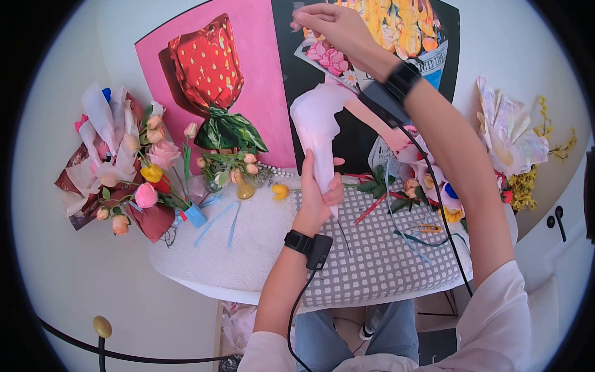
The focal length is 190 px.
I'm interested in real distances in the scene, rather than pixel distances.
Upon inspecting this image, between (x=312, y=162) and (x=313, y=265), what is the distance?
7.70 inches

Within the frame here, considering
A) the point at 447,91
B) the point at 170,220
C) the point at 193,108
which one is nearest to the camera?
the point at 447,91

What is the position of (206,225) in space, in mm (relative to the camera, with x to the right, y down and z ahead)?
(-267, 113, 512)

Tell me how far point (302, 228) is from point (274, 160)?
30.6 centimetres

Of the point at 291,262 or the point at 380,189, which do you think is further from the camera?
the point at 380,189

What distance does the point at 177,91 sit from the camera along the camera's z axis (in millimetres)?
431

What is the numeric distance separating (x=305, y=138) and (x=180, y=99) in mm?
400

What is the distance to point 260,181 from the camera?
0.555m

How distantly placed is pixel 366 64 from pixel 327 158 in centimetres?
20.2

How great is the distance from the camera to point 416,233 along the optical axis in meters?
0.413

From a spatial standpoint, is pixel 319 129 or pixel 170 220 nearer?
pixel 319 129

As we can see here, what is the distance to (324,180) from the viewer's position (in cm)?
38.6

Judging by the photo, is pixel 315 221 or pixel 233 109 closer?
pixel 315 221

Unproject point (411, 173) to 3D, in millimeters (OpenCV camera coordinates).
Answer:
(353, -43, 528)

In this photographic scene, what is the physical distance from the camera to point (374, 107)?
21.7 centimetres

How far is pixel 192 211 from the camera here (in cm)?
46.9

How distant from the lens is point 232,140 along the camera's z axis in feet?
1.835

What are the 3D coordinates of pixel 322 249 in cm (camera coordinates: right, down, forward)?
(4.5, 11.6, 33.6)

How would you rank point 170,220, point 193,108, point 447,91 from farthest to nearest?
point 170,220 → point 193,108 → point 447,91

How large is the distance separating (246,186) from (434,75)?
1.972 ft

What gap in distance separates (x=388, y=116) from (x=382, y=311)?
2.324ft

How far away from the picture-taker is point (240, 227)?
50.1cm

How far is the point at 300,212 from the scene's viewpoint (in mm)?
377
